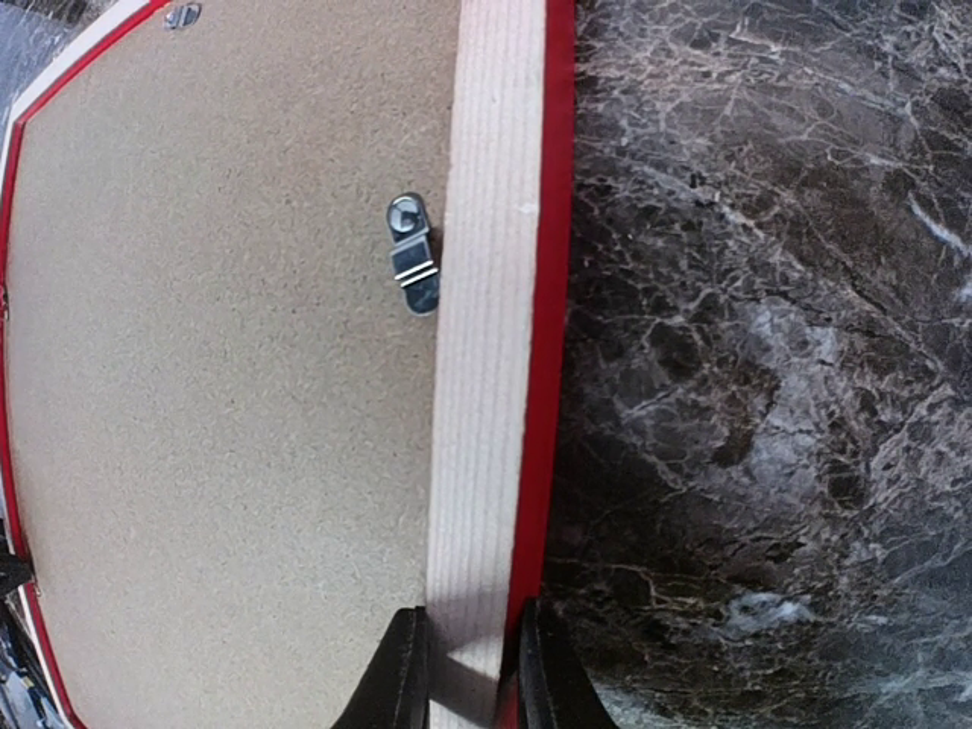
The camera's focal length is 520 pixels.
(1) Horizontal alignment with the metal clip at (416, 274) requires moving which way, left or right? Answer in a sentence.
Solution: Compared with the jaws, the metal clip at (416, 274) is off to the left.
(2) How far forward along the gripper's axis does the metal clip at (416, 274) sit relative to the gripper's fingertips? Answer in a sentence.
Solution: The remaining forward travel before the fingers are even with the metal clip at (416, 274) is 33 mm.
